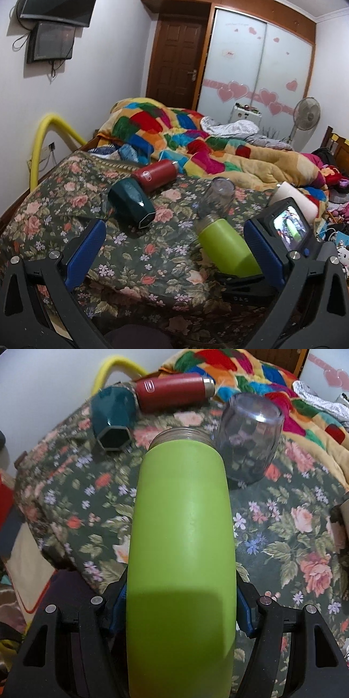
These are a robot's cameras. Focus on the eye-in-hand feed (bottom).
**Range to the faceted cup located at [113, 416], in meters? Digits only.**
0.159

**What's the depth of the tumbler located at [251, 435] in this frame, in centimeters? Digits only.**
11.8

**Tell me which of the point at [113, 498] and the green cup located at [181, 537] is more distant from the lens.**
point at [113, 498]

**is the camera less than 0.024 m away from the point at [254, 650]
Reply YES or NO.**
NO

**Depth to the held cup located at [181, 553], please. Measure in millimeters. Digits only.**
73

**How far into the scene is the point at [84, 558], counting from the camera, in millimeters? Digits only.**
157

